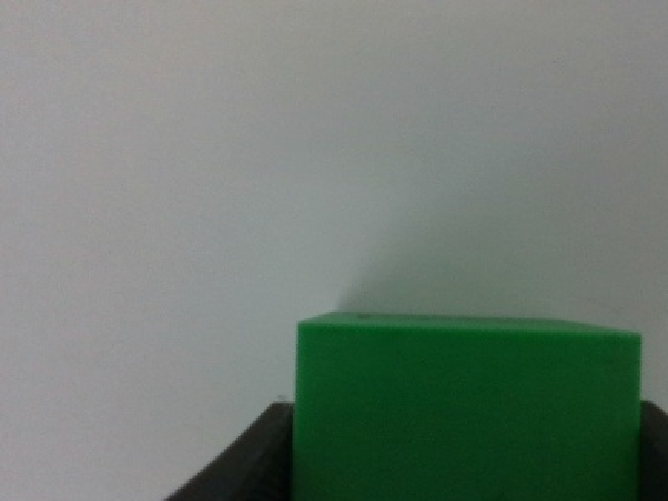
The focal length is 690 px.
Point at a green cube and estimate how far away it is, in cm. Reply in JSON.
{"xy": [466, 417], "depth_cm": 10.4}
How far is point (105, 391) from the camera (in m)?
0.14
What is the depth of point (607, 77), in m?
0.15
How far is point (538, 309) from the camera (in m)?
0.15
